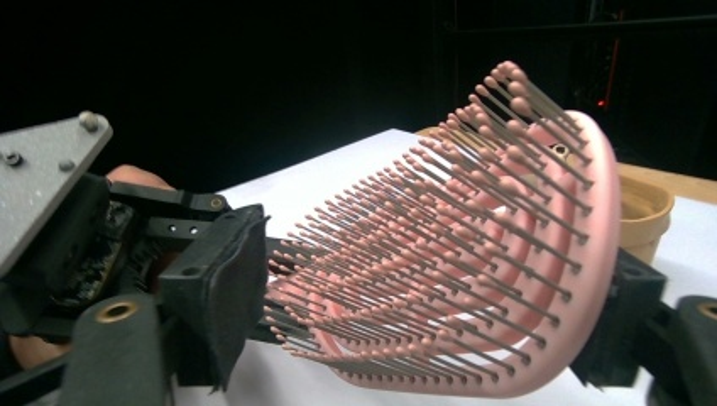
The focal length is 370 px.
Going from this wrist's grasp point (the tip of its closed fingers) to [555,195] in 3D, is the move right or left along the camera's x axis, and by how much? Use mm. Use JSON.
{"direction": "right", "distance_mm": 33}

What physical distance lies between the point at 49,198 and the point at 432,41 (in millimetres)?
1412

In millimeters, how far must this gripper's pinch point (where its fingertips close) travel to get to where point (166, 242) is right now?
115

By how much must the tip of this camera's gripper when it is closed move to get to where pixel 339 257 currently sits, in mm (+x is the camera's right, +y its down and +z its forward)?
(-16, 14, 26)

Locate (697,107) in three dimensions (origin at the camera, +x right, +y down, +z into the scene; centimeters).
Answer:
(116.7, -32.8, 125.5)

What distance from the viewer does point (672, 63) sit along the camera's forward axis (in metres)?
1.343

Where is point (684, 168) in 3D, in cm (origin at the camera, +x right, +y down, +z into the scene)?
(117.0, -12.4, 130.9)

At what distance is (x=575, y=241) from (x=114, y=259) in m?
0.167

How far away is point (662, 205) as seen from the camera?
219 mm

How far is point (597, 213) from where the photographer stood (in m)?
0.069

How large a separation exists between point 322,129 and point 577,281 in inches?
50.49

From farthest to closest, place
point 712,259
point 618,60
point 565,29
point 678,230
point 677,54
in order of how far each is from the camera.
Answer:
point 618,60, point 677,54, point 565,29, point 678,230, point 712,259

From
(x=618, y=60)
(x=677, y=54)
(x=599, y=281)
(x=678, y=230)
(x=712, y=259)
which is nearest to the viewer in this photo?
(x=599, y=281)

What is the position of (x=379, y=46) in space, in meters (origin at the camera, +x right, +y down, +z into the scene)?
(0.079, -0.566, 1.328)

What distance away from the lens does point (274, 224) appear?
1.352ft

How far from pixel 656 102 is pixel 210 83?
1619mm

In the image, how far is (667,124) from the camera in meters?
1.369

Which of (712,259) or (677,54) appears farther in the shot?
(677,54)

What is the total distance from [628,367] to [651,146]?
1774mm

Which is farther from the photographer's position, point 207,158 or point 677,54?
point 677,54

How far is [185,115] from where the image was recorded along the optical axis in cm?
104.4

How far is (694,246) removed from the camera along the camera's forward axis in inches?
11.37

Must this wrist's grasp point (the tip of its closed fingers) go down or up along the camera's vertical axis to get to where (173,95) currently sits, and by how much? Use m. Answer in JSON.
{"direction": "up", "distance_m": 0.304}

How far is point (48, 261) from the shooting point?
5.12 inches

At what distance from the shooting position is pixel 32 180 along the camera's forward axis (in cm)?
11.5

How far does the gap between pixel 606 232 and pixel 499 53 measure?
1582 millimetres

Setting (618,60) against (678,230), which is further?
(618,60)
